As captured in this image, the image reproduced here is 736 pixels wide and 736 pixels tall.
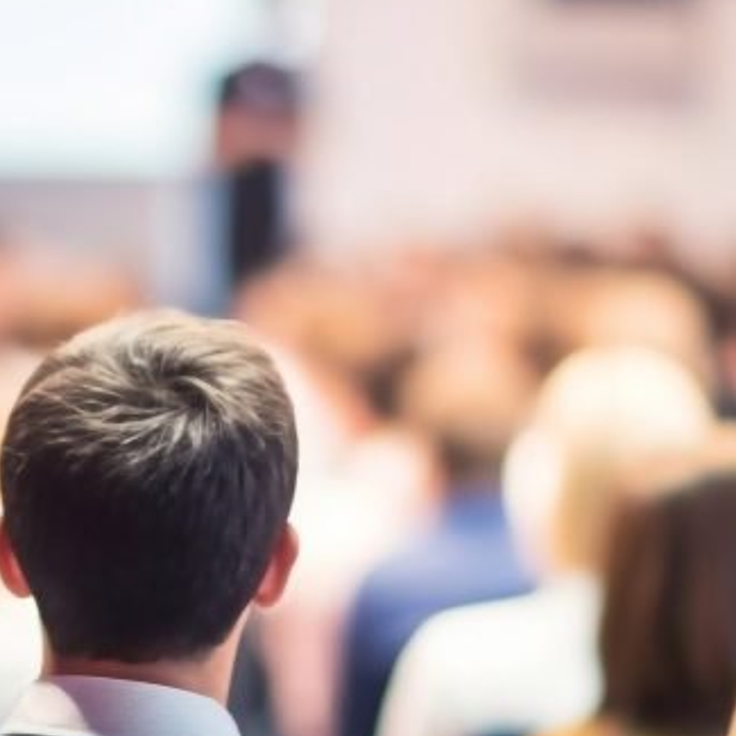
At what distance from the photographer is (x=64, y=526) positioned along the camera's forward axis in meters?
1.86

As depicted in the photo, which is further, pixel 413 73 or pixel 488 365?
pixel 413 73

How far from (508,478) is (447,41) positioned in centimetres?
912

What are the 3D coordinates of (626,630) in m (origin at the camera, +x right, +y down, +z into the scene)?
(0.30, 0.31, 3.12)

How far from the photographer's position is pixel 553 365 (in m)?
6.34

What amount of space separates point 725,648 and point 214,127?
9.59 m

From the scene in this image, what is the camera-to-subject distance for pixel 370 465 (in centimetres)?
573

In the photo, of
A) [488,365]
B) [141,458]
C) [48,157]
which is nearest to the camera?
[141,458]

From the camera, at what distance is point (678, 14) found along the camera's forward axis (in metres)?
13.5

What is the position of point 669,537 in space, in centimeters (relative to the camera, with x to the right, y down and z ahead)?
(35, 20, 311)

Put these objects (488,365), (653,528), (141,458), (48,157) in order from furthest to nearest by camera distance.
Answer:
(48,157), (488,365), (653,528), (141,458)

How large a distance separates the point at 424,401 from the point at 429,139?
347 inches

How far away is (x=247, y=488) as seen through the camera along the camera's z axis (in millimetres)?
1891

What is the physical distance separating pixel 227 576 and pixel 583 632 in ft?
5.96

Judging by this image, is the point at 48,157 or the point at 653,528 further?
the point at 48,157

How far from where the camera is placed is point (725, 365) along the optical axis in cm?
667

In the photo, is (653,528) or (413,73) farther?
(413,73)

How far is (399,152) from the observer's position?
13.7 metres

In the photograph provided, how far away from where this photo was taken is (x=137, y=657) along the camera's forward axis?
1878 mm

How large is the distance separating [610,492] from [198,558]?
2.11 meters

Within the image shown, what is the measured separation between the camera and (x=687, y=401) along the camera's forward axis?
454cm

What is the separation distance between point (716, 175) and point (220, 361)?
11782mm

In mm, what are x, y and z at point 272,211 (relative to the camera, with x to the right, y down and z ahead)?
(-453, -740, 12619)
